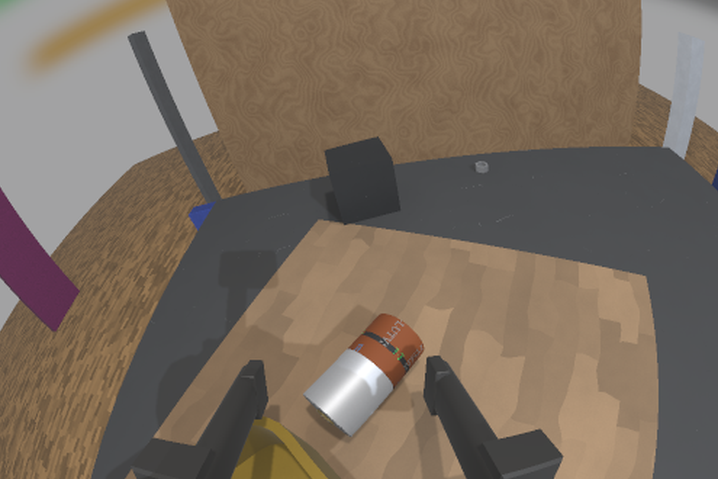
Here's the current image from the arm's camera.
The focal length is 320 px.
Where does the battery at 366,373 sit laterally compared with the fingertips? Answer in cm.
Answer:
1.0 cm to the right or so.
Where does the cube at 363,180 sit laterally compared with the fingertips? Answer in cm.
Answer:
1.6 cm to the right or so.
Where does the spot at pixel 482,105 sit laterally compared with the fingertips? Answer in cm.
Answer:
19.5 cm to the right or so.
Where does the spot at pixel 283,172 sit laterally compared with the fingertips? Answer in cm.
Answer:
9.3 cm to the left or so.
